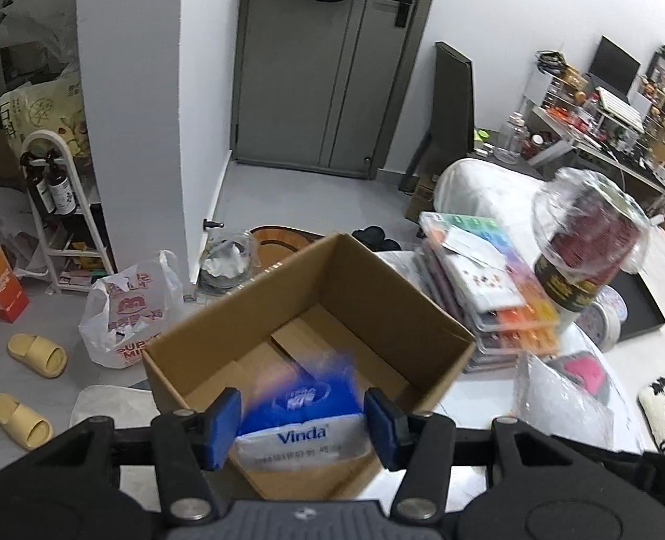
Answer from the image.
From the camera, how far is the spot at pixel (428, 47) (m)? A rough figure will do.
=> Estimated at 1.5 m.
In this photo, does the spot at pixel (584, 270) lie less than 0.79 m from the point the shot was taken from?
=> yes
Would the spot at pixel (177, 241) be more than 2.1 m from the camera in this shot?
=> no
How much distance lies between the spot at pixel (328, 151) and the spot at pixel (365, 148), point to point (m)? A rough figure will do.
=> Close to 0.2 m.
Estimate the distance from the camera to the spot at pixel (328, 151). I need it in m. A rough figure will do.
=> About 1.9 m.
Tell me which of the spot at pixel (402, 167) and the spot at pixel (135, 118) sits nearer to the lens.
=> It looks like the spot at pixel (135, 118) is nearer.
